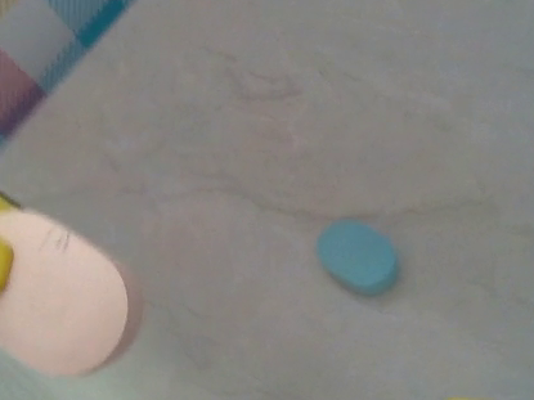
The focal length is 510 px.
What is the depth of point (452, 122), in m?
0.392
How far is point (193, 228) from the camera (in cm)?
45.0
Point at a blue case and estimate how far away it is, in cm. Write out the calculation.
Pixel: (357, 257)
Opposite edges: (322, 231), (394, 281)
Apparent size = √((394 − 322)² + (281 − 231)²) = 88 px
Actual size ≈ 6.1 cm
Distance = focal length × actual size / apparent size = 510 × 6.1 / 88 = 35.4 cm
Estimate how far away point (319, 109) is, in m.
0.453
